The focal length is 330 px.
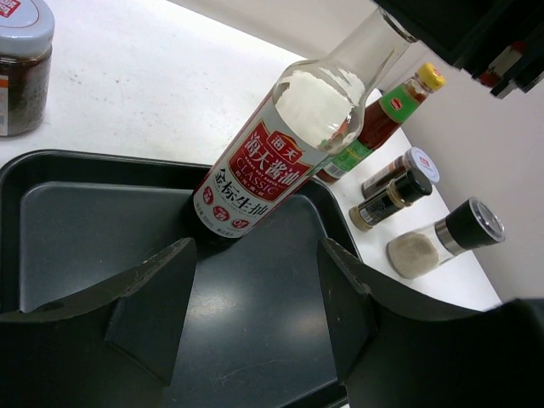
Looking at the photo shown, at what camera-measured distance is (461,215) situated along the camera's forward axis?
1.305ft

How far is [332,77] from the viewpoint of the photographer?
19.8cm

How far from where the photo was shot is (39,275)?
22.4 cm

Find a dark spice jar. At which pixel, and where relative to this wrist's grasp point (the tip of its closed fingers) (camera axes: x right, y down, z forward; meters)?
[387,202], offset (0.162, -0.024, 0.279)

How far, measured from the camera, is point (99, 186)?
280mm

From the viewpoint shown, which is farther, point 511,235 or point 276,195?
point 511,235

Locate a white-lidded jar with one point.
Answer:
(400, 173)

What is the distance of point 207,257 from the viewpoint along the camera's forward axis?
305 mm

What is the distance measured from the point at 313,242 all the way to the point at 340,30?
19.82 inches

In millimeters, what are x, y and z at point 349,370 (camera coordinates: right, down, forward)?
(23, 45, 92)

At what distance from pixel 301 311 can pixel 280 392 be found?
79 mm

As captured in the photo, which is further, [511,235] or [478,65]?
[511,235]

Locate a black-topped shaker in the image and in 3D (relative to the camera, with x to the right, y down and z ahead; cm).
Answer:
(442, 240), at (22.4, 4.0, 41.8)

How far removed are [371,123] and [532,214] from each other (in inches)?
17.83

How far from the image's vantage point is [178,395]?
0.234m

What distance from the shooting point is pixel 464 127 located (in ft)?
2.365

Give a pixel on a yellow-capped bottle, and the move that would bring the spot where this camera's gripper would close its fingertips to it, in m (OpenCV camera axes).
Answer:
(387, 110), offset (0.148, -0.132, 0.241)

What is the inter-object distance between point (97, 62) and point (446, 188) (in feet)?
2.365

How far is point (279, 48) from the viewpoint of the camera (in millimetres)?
618

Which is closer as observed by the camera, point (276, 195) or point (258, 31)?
point (276, 195)

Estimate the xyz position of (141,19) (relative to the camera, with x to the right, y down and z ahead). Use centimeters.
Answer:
(-16.3, -24.9, 43.0)

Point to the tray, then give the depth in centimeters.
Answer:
(93, 225), 26.1 centimeters
